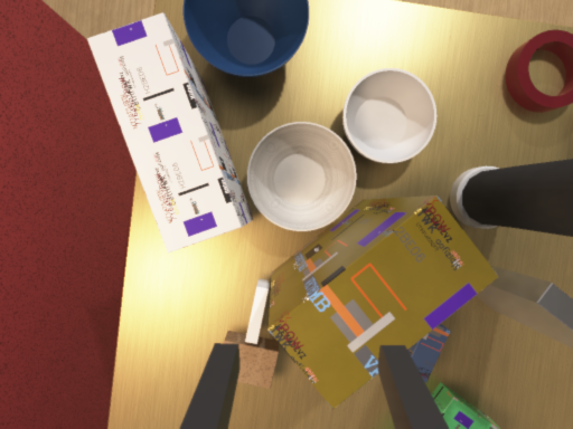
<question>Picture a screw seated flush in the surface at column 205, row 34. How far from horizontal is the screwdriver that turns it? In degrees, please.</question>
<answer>34</answer>
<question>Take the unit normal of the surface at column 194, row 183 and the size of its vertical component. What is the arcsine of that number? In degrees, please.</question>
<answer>90</answer>
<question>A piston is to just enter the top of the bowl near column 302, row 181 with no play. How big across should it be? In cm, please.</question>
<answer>14</answer>
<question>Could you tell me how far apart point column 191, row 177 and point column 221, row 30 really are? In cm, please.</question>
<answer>26</answer>
